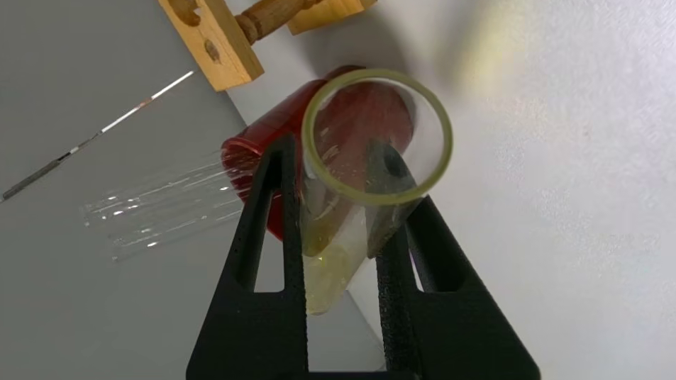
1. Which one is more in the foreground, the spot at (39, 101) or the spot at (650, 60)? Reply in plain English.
Out of the spot at (39, 101) and the spot at (650, 60), closest to the camera is the spot at (650, 60).
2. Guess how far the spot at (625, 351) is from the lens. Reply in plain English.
The spot at (625, 351) sits 29 cm from the camera.
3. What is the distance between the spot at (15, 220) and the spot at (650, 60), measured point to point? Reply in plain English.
The 3D distance between the spot at (15, 220) and the spot at (650, 60) comes to 39 cm.
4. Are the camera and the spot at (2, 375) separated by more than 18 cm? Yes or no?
yes
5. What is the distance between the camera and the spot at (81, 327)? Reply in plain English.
The estimated depth of the spot at (81, 327) from the camera is 36 cm.
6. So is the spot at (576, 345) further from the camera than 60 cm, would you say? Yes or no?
no
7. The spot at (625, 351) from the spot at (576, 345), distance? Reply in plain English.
The spot at (576, 345) lies at a distance from the spot at (625, 351) of about 3 cm.
